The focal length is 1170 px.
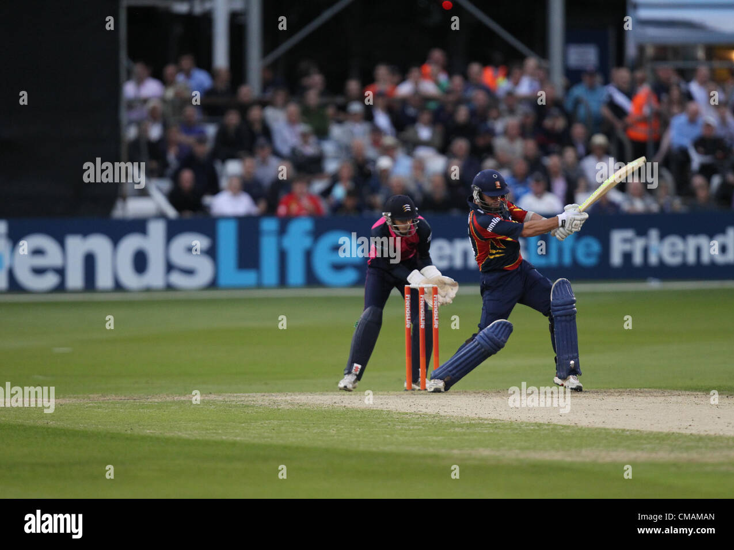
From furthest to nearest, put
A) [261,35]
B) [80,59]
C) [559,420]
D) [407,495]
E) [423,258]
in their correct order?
[261,35], [80,59], [423,258], [559,420], [407,495]

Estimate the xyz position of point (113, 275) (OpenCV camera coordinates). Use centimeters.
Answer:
(-468, 1, 2149)

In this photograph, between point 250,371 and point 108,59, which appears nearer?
point 250,371

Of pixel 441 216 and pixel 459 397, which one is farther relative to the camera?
pixel 441 216

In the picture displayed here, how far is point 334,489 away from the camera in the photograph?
25.3 feet

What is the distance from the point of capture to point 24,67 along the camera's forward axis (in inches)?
825

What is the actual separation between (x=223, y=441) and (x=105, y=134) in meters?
13.4

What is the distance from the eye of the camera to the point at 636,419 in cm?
978

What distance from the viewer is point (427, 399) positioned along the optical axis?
36.0 ft

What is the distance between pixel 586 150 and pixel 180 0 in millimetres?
10257

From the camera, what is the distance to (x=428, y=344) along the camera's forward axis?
38.6 ft

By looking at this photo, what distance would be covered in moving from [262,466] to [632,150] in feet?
56.8

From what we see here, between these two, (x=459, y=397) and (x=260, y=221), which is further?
(x=260, y=221)

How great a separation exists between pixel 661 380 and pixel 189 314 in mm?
9119

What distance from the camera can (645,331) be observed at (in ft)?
54.6

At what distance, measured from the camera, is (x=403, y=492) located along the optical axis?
7.62 metres

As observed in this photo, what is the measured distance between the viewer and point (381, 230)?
37.8 ft

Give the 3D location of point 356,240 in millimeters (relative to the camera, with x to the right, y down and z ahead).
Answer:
(-192, -646, 21625)

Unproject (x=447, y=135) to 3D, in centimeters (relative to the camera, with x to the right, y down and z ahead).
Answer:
(161, -282, 2353)

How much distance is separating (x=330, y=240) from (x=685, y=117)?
776cm

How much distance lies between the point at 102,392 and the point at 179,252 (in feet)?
31.5

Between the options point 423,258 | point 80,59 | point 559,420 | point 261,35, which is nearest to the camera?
point 559,420

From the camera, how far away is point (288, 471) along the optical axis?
820cm
